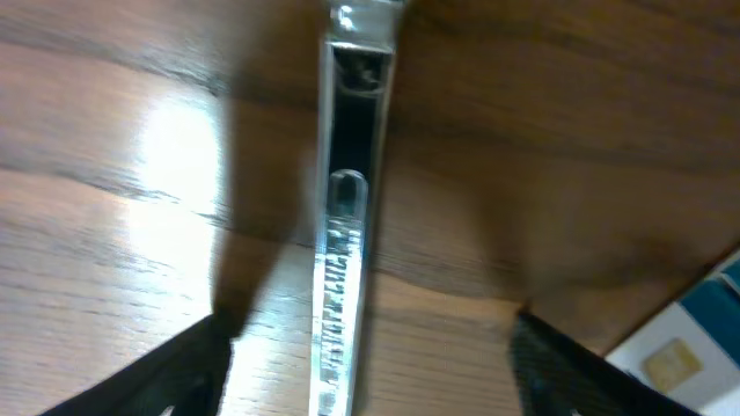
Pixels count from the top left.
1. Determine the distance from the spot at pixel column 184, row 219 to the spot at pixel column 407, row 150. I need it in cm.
Looks like 5.1 cm.
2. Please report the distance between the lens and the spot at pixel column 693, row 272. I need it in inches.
3.5 in.
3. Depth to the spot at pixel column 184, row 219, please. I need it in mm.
Depth: 83 mm.
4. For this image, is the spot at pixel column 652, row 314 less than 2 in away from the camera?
nope
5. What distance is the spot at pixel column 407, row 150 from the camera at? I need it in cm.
I'd say 7.4 cm.
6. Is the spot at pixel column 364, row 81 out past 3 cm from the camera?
yep
